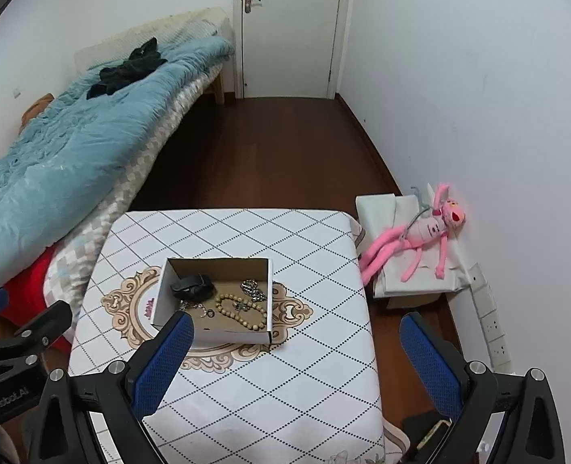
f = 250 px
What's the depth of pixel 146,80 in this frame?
0.835m
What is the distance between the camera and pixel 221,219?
0.513m
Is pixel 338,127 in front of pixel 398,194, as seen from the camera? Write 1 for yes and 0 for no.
0
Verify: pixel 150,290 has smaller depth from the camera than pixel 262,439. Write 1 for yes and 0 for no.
0
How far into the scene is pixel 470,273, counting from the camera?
0.640m
